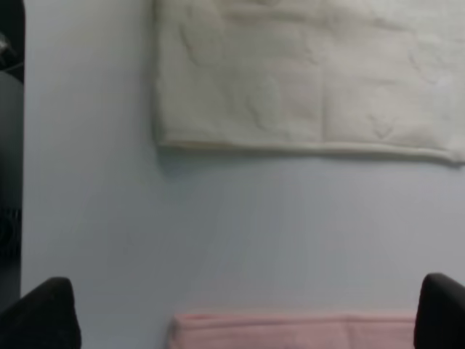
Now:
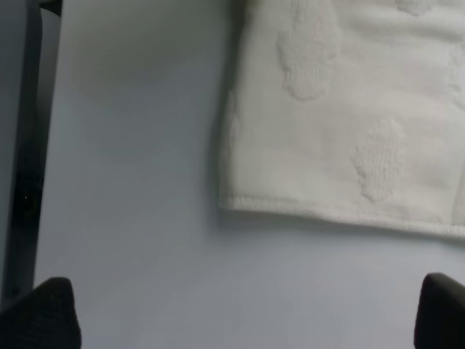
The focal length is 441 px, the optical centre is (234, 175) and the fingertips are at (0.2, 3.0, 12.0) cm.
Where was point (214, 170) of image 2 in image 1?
[151, 124]
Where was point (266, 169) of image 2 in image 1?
[186, 113]
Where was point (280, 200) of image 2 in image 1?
[199, 133]
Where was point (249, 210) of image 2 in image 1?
[179, 141]
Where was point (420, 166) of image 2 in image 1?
[293, 104]
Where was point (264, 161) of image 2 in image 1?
[184, 108]
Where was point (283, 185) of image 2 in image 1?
[200, 124]
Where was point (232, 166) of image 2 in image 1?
[162, 113]
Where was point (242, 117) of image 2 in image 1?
[163, 79]
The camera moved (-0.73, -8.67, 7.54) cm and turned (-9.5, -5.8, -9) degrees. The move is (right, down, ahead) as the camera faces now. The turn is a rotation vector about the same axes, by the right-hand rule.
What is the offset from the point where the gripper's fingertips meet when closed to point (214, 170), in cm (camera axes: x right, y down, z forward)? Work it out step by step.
Match in image 1: (151, 124)
Lens distortion: small
Without the rotation = (151, 124) rotated by (9.5, 5.8, 9) degrees = (209, 40)
Parallax in y = 40 - 170 = -130 px
Pixels from centre = 40 - 175 = -135 px
Depth = (focal length * move down - pixels from centre * move ahead) / parallax = (441 * (-8.67) - (-135) * 7.54) / (-130) = (-3823.47 - (-1017.9)) / (-130) = -2805.57 / (-130) = 21.6 cm
Right of the camera = (x - centre x) * depth / focal length = (214 - 234) * 21.6 / 441 = -1.0 cm
Down from the camera = (y - centre y) * depth / focal length = (170 - 175) * 21.6 / 441 = -0.2 cm
Offset = (right, down, depth) - fingertips = (-1.0, -0.2, 21.6) - (0.2, 3.0, 12.0) = (-1.2, -3.2, 9.6) cm
Between the fingers? no
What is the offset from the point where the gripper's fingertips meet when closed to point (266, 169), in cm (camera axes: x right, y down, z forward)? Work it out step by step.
Match in image 1: (186, 113)
Lens distortion: small
Without the rotation = (186, 113) rotated by (9.5, 5.8, 9) degrees = (246, 33)
Parallax in y = 33 - 169 = -136 px
Pixels from centre = 33 - 175 = -142 px
Depth = (focal length * move down - pixels from centre * move ahead) / parallax = (441 * (-8.67) - (-142) * 7.54) / (-136) = (-3823.47 - (-1070.68)) / (-136) = -2752.79 / (-136) = 20.2 cm
Right of the camera = (x - centre x) * depth / focal length = (266 - 234) * 20.2 / 441 = 1.5 cm
Down from the camera = (y - centre y) * depth / focal length = (169 - 175) * 20.2 / 441 = -0.3 cm
Offset = (right, down, depth) - fingertips = (1.5, -0.3, 20.2) - (0.2, 3.0, 12.0) = (1.3, -3.3, 8.2) cm
Between the fingers? no
